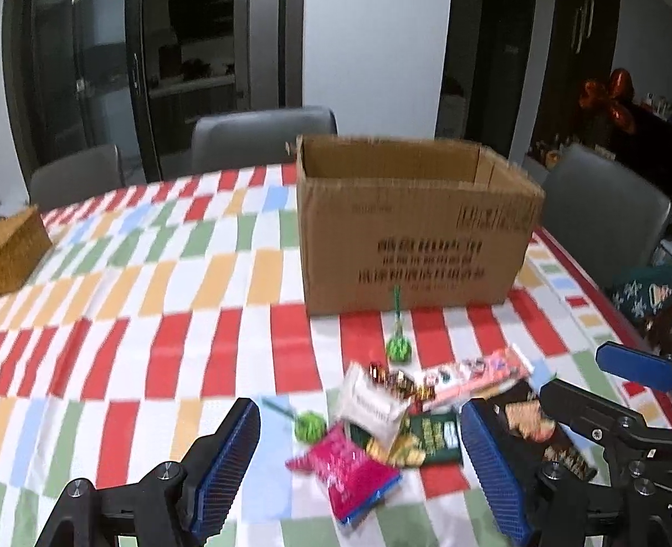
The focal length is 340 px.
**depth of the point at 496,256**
31.4 centimetres.

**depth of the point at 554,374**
28.6 centimetres.

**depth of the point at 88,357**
30.2 centimetres.

